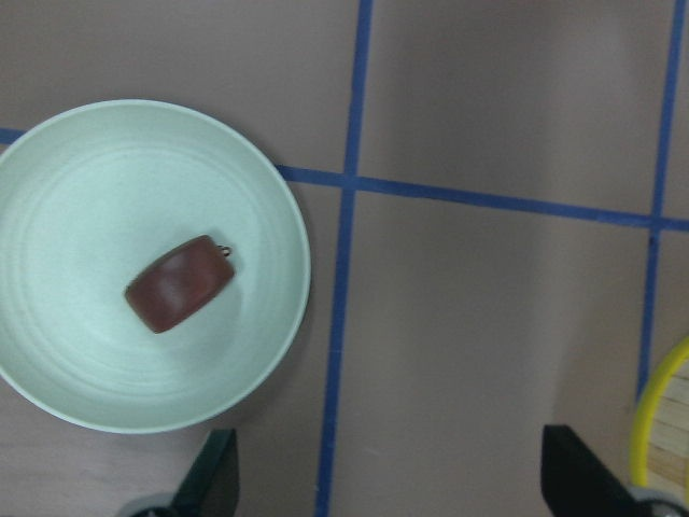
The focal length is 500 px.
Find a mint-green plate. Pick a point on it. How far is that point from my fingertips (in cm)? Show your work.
Where the fingertips would meet: at (385, 439), depth: about 16.0 cm
Mint-green plate: at (113, 182), depth: about 31.4 cm
Ahead = object depth - fingertip depth = 31.4 - 16.0 = 15.4 cm
Right of the fingertips: about -16.0 cm
Down from the fingertips: about -10.6 cm
Distance = sqrt(ahead^2 + right^2 + down^2) = sqrt(15.4^2 + (-16.0)^2 + (-10.6)^2) = 24.6 cm
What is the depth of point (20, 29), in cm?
30.8
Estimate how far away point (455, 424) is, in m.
0.36
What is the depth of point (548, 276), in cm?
37.2
